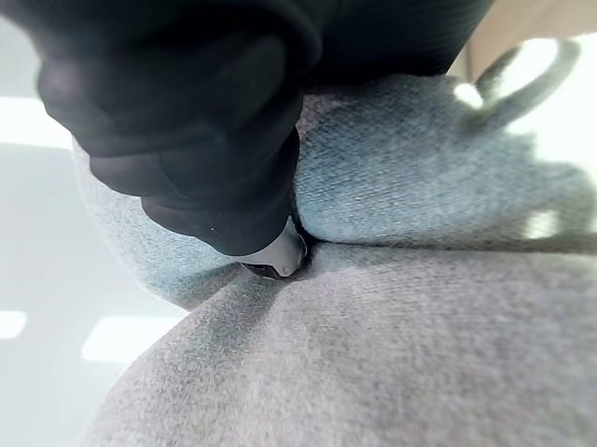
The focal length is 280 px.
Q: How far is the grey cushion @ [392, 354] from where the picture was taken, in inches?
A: Estimated at 2.8in.
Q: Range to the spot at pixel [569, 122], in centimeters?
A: That's 6.4cm.
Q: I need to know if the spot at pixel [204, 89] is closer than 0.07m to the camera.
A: Yep
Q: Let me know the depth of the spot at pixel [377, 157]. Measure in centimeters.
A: Its depth is about 7.6cm.
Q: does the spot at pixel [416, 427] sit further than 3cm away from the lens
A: Yep
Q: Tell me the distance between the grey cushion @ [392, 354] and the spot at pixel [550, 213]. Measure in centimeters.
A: That's roughly 5.0cm.
